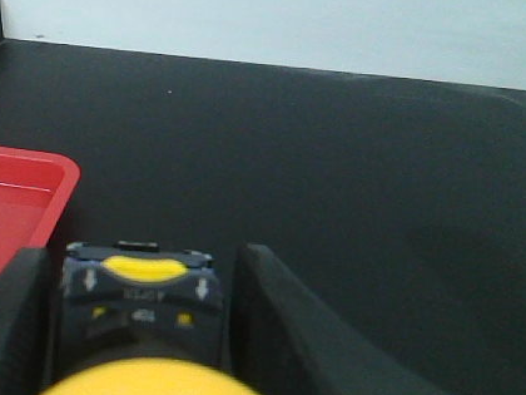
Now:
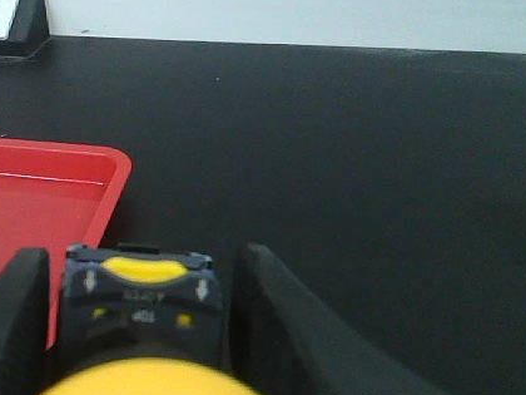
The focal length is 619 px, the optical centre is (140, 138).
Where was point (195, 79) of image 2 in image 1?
[148, 91]
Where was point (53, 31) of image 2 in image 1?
[7, 34]
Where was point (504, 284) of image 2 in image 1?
[433, 303]
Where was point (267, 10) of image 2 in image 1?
[221, 27]
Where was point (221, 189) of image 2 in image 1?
[168, 201]
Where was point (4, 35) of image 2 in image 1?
out of view
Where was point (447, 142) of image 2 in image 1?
[386, 164]
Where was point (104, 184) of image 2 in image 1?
[51, 192]
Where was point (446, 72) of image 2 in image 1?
[388, 97]
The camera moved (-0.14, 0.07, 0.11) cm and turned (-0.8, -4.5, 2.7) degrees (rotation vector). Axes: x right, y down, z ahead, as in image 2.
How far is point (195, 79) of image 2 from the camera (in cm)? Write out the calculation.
In image 1: (148, 91)
Lens distortion: small
With the camera's turn undone = (148, 91) rotated by (0.8, 4.5, -2.7) degrees = (194, 81)
Disparity in y = 81 - 79 = 2 px, too small to triangulate
Estimated depth ≈ 80.7 cm
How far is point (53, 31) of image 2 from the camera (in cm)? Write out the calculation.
In image 1: (7, 34)
Lens distortion: small
With the camera's turn undone = (7, 34) rotated by (0.8, 4.5, -2.7) degrees = (52, 32)
Disparity in x = 52 - 53 = -1 px, too small to triangulate
Estimated depth ≈ 97.0 cm
